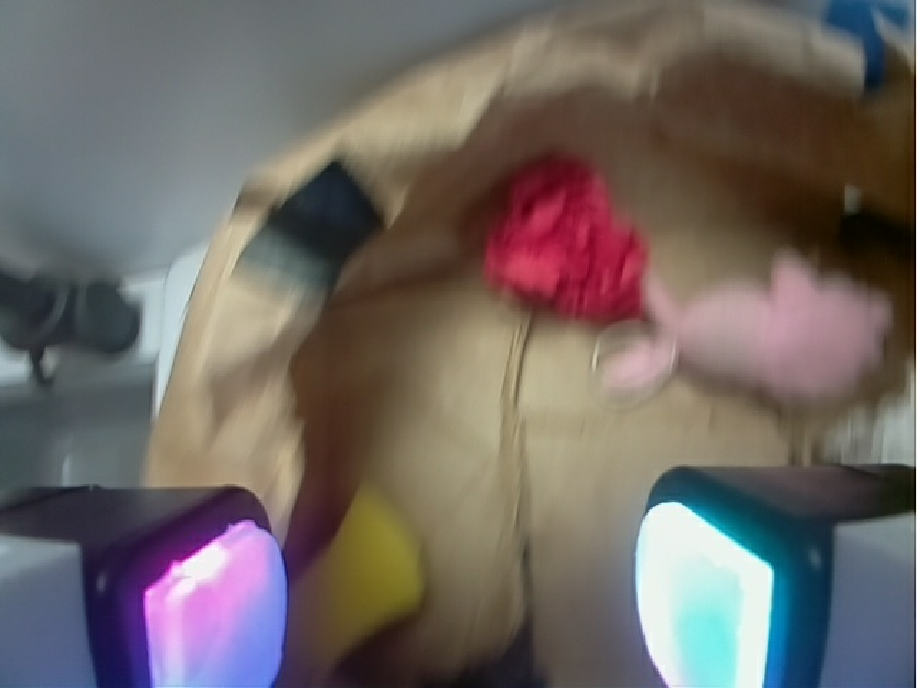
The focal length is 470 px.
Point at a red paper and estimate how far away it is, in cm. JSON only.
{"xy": [566, 238], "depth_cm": 17.6}
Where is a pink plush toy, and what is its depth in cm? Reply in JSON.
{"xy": [781, 334], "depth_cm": 15.5}
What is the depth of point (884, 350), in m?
0.153
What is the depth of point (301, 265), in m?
0.113
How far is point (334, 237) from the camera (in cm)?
12.0
